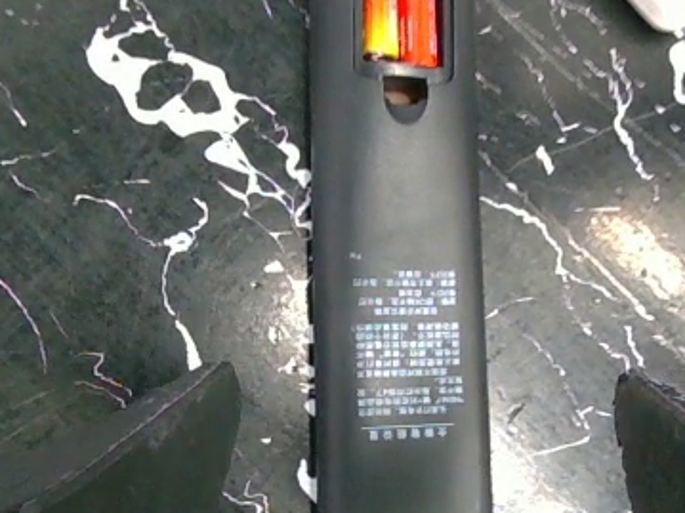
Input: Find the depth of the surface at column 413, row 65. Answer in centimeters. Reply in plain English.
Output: The surface at column 413, row 65 sits about 19.9 centimetres away.
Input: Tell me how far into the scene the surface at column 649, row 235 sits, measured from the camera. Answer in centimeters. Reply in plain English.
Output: Maybe 22.4 centimetres.
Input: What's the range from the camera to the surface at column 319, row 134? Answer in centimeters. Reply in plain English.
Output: Roughly 19.7 centimetres from the viewpoint.
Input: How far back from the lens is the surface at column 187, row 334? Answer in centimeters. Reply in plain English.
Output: Its depth is about 20.0 centimetres.
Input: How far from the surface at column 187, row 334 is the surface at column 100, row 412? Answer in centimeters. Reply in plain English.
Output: Close to 2.9 centimetres.
